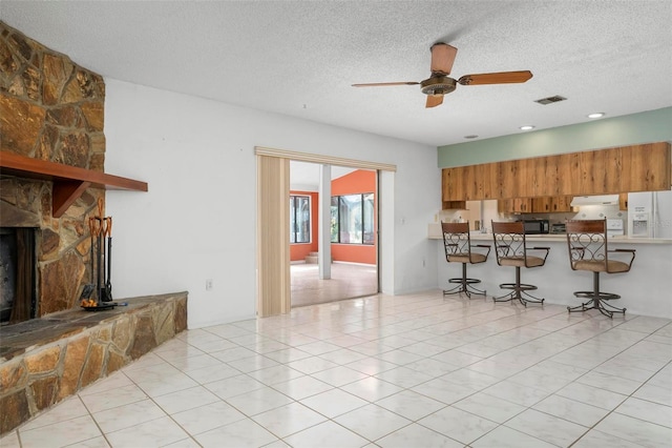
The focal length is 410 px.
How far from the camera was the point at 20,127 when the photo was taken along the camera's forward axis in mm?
2885

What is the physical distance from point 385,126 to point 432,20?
295 cm

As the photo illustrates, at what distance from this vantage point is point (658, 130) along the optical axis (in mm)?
4879

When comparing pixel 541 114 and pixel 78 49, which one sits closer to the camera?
pixel 78 49

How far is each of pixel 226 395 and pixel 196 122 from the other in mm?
2889

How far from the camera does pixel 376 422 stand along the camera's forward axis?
89.3 inches

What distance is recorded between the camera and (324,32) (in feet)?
9.55

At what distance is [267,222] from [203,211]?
2.65 ft

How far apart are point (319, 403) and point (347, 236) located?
9445 millimetres

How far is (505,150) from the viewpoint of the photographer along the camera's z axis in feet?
20.7

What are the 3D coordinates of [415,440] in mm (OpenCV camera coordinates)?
(397, 1082, 2072)

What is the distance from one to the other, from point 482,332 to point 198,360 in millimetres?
2703

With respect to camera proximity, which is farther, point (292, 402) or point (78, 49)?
point (78, 49)

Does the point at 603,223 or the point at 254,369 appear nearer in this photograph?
the point at 254,369

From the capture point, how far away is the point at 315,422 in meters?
2.27

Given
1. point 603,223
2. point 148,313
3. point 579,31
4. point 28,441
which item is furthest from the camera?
point 603,223

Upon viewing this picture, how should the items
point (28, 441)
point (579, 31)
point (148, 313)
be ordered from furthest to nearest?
point (148, 313)
point (579, 31)
point (28, 441)

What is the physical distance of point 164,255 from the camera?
4.14 metres

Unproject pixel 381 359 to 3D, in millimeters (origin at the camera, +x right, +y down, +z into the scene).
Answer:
(370, 1094, 3354)

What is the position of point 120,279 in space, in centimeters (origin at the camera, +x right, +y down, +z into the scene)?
(-201, 51, 386)

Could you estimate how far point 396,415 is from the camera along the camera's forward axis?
7.68 ft

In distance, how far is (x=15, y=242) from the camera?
295 cm

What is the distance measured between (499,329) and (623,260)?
2.13m
